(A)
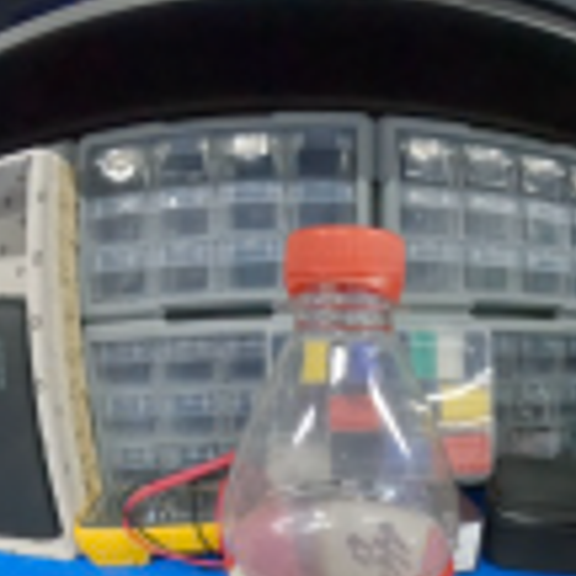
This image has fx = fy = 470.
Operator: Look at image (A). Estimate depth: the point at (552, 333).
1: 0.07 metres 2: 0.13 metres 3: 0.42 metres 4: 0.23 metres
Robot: 3
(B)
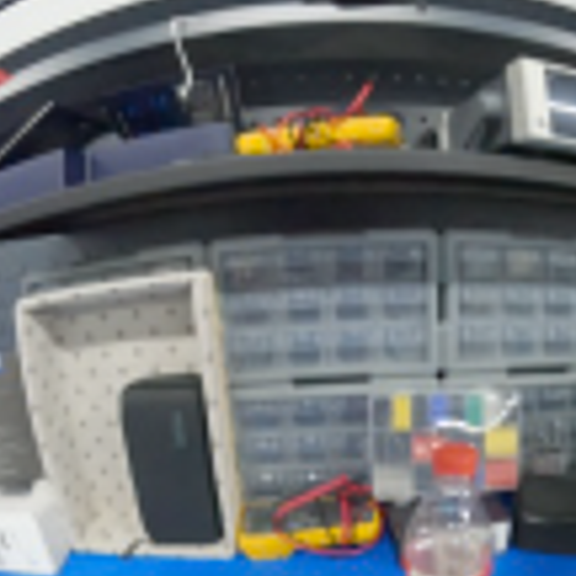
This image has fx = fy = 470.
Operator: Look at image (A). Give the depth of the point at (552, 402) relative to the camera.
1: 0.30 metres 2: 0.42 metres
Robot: 2
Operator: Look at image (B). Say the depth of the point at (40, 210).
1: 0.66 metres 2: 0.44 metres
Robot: 2
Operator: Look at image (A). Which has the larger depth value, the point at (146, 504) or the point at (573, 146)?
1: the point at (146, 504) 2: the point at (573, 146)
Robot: 2
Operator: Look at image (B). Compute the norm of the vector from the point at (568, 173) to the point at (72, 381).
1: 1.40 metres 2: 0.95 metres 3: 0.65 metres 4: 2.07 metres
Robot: 3
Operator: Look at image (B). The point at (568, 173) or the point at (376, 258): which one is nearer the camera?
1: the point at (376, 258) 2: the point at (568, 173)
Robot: 2
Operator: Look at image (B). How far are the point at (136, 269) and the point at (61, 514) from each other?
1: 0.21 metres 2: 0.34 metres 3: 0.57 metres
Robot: 2
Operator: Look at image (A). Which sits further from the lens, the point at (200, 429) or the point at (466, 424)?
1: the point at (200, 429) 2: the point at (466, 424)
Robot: 1
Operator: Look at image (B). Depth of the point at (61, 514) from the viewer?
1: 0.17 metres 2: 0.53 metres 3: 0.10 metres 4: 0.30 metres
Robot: 2
